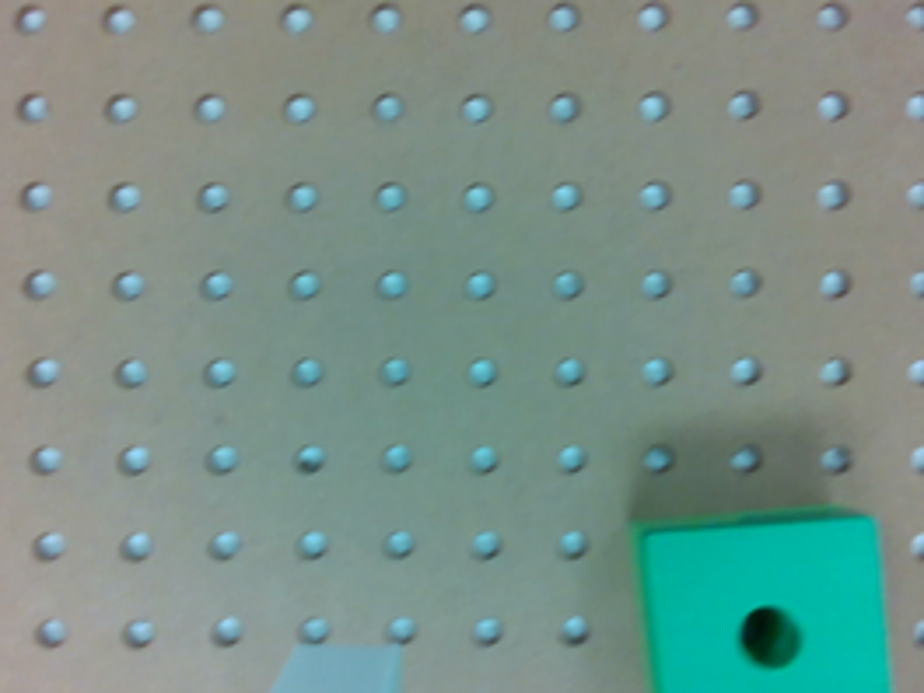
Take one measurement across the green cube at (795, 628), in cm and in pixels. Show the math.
Physical size ≈ 7.8 cm
Endpoints: (647, 642), (884, 621)
Size in the image = √((884 − 647)² + (642 − 621)²) = 238 px
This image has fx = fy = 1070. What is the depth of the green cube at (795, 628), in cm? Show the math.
Distance from the camera = focal length × physical size ÷ size in the image = 1070 × 7.8 ÷ 238 = 35.1 cm
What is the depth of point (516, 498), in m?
0.393
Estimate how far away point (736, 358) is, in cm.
39.2
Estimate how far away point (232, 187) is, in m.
0.390
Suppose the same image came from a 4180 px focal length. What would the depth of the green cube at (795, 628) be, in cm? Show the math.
Distance from the camera = focal length × physical size ÷ size in the image = 4180 × 7.8 ÷ 238 = 137.0 cm
